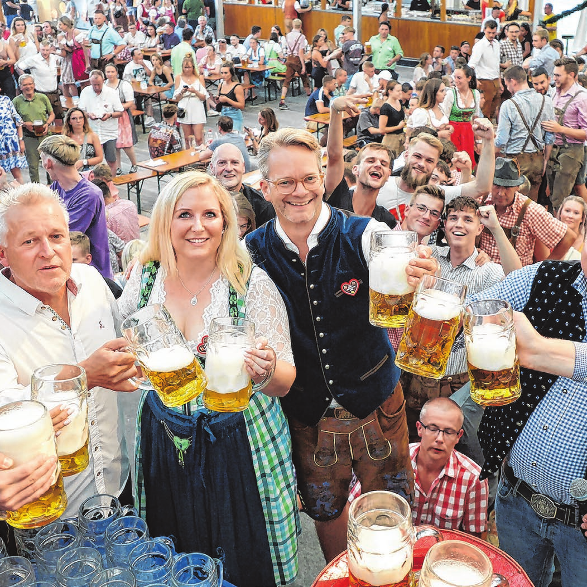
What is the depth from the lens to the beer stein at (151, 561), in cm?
158.6
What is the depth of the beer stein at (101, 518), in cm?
173.8
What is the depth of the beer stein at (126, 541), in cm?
162.3
